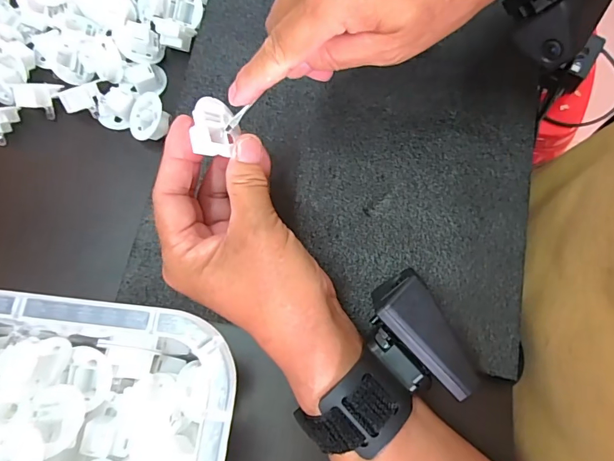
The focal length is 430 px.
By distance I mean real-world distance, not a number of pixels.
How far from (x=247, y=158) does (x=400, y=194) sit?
110mm

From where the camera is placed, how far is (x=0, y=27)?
315 mm

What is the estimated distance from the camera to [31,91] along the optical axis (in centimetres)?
30.6

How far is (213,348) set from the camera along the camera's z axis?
0.457 ft

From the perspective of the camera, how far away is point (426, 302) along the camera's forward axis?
0.224 meters

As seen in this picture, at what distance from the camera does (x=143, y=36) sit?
30.9 centimetres

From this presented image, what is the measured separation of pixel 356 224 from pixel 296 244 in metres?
0.074

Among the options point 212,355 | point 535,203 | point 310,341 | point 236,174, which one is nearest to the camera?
point 212,355

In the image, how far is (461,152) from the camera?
0.948 feet

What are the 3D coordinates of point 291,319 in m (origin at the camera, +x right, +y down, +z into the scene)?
(-0.007, 0.043, 0.208)

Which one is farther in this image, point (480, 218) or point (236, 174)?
point (480, 218)

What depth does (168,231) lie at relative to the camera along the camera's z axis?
224 mm

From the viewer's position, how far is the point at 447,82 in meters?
0.301

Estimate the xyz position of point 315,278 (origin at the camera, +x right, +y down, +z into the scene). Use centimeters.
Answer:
(0.5, 2.5, 22.1)

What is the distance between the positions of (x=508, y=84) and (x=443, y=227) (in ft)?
0.379

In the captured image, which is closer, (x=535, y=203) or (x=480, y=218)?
(x=480, y=218)

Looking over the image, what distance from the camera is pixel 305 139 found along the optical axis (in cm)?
29.9

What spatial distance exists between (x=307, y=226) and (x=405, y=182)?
0.073m

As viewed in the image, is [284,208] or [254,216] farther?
[284,208]

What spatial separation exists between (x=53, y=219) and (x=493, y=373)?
0.311 meters

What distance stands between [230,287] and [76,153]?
0.620 ft

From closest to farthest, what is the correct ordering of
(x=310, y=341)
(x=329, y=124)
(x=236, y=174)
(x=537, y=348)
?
(x=310, y=341), (x=236, y=174), (x=537, y=348), (x=329, y=124)

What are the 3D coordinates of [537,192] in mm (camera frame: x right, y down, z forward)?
(190, -31, 342)
